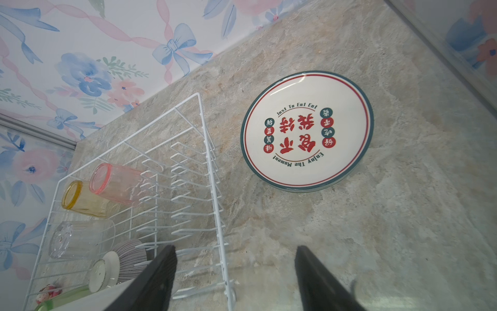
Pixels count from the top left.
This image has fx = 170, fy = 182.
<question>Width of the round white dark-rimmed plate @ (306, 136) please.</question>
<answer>20.1 cm</answer>
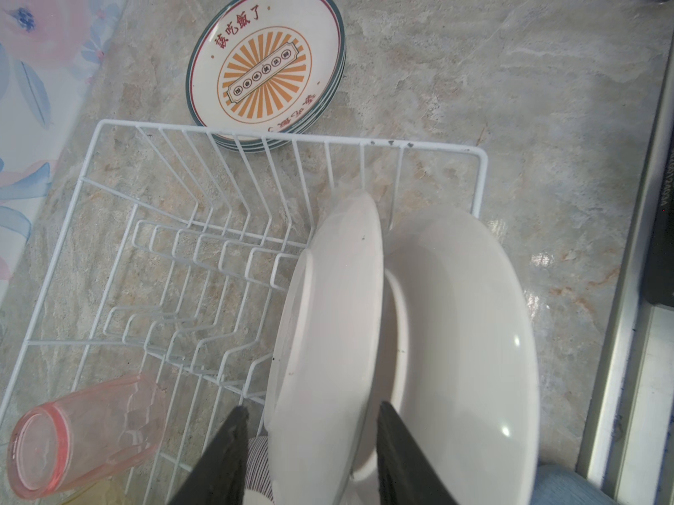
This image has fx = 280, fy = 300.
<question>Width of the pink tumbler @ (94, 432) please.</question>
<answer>7.1 cm</answer>
